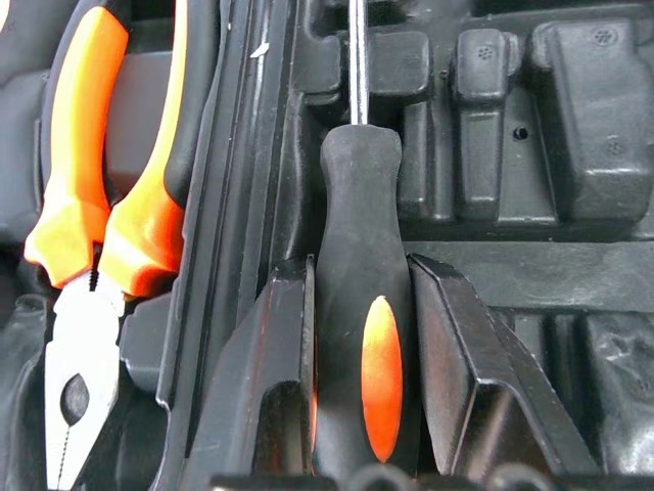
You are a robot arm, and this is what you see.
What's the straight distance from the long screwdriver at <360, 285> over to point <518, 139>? 6.2 centimeters.
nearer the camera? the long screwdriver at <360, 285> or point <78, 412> The long screwdriver at <360, 285>.
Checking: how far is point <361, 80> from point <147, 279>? 7.8 centimeters.
